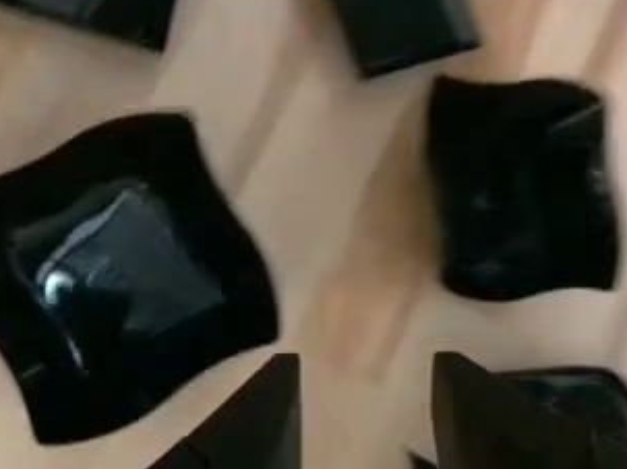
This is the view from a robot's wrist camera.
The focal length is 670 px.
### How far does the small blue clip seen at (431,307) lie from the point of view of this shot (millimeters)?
No small blue clip visible

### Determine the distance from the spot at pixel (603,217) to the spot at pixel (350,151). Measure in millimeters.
108 mm

